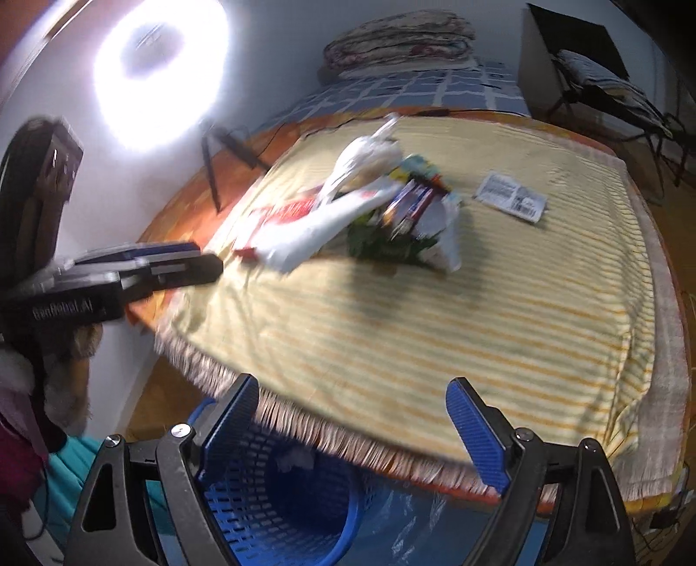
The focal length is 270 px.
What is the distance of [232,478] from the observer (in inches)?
12.79

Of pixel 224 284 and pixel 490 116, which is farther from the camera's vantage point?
pixel 490 116

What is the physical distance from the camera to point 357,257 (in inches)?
10.11

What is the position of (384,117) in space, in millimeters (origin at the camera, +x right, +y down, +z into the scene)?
(72, -386, 457)

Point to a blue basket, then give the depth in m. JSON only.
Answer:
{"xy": [278, 500], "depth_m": 0.376}

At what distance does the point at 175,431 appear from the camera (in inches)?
2.58

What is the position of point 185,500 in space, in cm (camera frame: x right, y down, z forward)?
(-4.0, 4.8, 4.2)

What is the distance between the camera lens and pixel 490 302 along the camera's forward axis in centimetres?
19.5

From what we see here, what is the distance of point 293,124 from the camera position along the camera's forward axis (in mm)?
643

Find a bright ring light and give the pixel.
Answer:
(160,70)

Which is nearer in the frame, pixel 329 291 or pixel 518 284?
pixel 518 284

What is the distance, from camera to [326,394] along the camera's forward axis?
19.7 centimetres

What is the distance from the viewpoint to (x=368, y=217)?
219 millimetres

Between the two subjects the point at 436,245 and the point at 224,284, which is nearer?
the point at 436,245

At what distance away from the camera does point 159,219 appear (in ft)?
2.05

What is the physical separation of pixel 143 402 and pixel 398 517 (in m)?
0.86

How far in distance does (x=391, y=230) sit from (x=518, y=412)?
16.5 cm

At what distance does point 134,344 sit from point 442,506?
95.4cm

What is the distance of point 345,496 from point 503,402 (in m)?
0.38
